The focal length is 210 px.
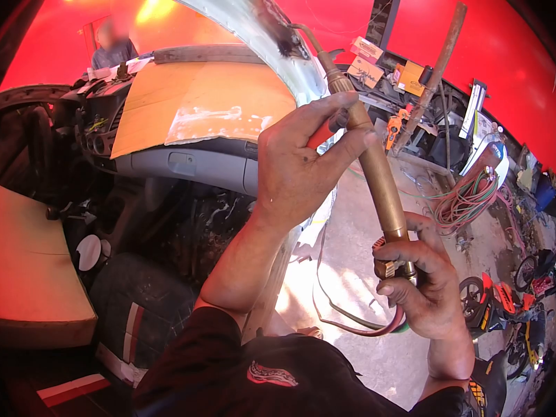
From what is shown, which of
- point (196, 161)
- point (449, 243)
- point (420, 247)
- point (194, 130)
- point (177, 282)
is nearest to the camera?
point (420, 247)

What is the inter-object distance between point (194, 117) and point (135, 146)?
0.171m

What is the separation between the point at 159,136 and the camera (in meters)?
0.424

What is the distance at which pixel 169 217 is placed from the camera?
89.1 cm

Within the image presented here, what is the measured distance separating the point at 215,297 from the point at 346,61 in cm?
291.3

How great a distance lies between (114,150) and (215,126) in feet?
1.015

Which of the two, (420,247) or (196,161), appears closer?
(420,247)

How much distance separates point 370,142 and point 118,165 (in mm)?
763

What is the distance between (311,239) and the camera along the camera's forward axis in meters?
1.529

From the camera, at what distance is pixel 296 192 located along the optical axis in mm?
179

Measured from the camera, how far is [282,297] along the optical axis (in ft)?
4.692

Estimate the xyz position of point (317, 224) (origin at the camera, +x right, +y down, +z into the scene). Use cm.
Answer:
(25.8, 10.6, 137.6)

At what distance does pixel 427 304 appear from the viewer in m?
0.149

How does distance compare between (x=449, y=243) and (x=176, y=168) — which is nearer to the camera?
(x=176, y=168)

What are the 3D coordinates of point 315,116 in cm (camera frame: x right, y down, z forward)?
(3.1, -7.4, 15.9)

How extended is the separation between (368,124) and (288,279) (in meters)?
1.462

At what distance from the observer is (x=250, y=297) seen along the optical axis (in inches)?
11.88

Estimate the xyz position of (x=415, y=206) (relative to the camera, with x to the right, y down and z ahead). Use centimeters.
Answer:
(168.1, -4.5, 221.0)

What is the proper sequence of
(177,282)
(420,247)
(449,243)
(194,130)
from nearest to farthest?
(420,247), (194,130), (177,282), (449,243)

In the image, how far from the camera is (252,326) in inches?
31.14

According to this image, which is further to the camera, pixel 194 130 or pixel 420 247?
pixel 194 130

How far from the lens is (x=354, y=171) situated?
2.327 m

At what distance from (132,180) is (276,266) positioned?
781mm
